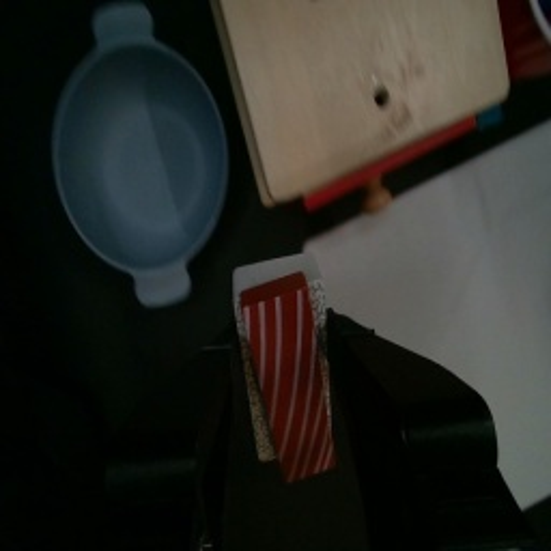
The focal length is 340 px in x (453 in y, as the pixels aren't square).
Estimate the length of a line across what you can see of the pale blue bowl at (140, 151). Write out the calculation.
True size ≈ 11.3 cm
Edges: (52, 154), (227, 154)
Size in the image = 227 - 52 = 175 px
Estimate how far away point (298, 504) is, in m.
0.325
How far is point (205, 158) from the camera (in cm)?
27.0
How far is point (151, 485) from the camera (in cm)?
7.0
